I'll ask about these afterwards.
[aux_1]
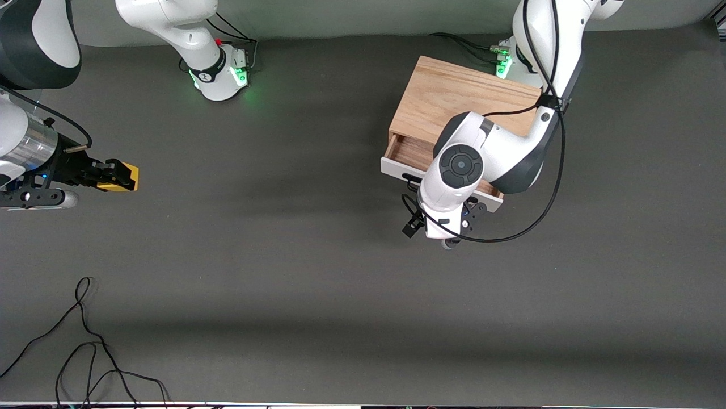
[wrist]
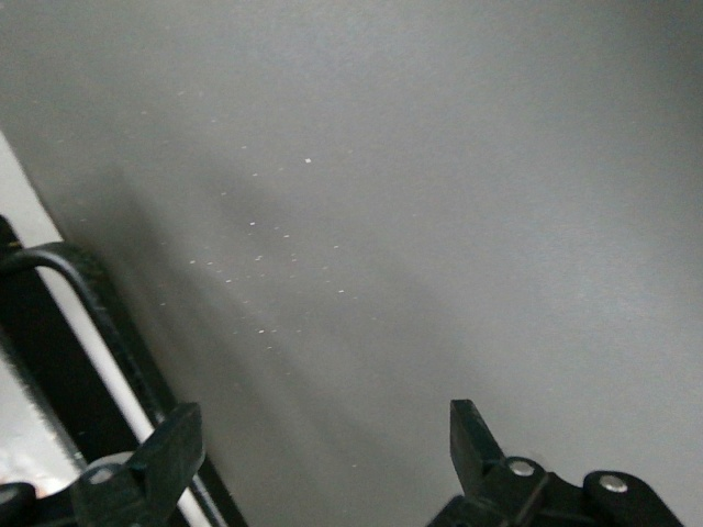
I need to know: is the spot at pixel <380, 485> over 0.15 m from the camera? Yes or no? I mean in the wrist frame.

yes

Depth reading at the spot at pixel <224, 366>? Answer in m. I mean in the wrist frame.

The spot at pixel <224, 366> sits about 0.332 m away.

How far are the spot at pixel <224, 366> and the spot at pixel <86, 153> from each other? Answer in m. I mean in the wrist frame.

Somewhere around 0.182 m.

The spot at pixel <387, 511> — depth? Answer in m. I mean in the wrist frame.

The spot at pixel <387, 511> sits about 0.364 m away.

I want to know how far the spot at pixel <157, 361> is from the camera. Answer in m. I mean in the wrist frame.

The depth is 0.332 m.

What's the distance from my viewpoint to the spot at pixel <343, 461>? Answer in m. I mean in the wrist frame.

Maybe 0.353 m.

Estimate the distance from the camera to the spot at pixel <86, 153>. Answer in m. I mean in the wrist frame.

Roughly 0.292 m from the viewpoint.

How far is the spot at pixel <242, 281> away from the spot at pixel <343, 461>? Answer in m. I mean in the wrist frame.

Roughly 0.172 m in a straight line.

